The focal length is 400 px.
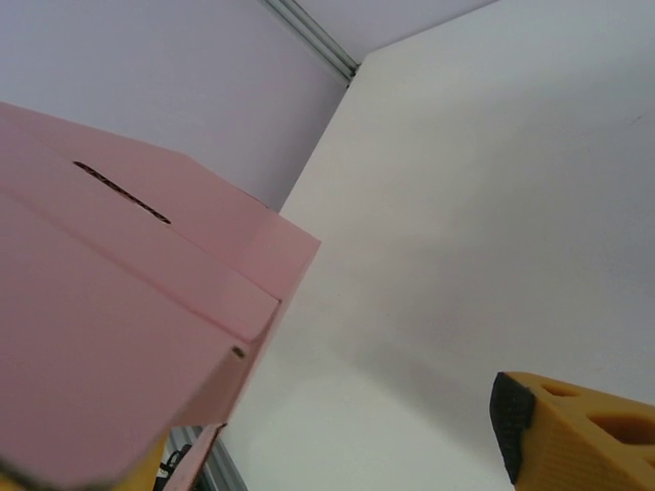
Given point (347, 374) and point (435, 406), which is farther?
point (347, 374)

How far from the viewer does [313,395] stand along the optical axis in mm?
444

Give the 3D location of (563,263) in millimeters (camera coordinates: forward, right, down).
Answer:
(307, 181, 14)

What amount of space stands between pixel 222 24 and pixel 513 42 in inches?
18.73

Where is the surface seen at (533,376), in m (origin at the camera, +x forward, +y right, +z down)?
(0.086, 0.044, 0.029)

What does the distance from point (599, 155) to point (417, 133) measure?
0.815 feet

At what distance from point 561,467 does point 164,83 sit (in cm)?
72.8

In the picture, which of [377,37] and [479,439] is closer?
[479,439]

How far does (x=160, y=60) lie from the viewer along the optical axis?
0.64m

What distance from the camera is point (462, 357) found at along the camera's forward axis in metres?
0.33

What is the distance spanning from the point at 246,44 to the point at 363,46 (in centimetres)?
22.5

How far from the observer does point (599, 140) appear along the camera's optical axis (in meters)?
0.33

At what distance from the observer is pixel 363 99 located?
71.4cm

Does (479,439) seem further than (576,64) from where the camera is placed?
No

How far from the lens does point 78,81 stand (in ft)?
1.94

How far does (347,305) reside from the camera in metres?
0.48

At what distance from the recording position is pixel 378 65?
2.414 feet
